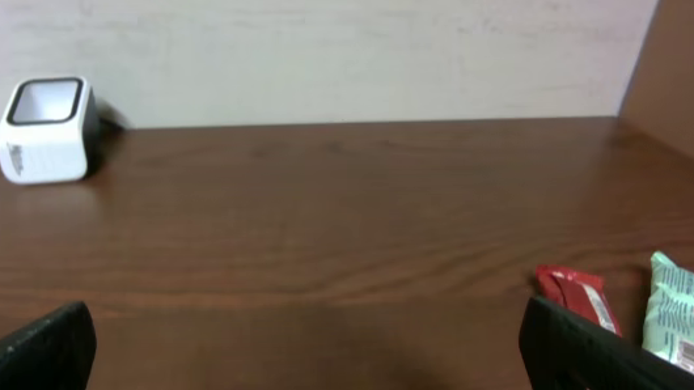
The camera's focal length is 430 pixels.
<question>So how far away from us is the pale green packet @ [685, 312] in this picture? No need to be exact.</question>
<answer>287mm</answer>
<question>Sideways adjustment for the pale green packet @ [685, 312]? No need to be exact.</question>
<answer>261mm to the right</answer>
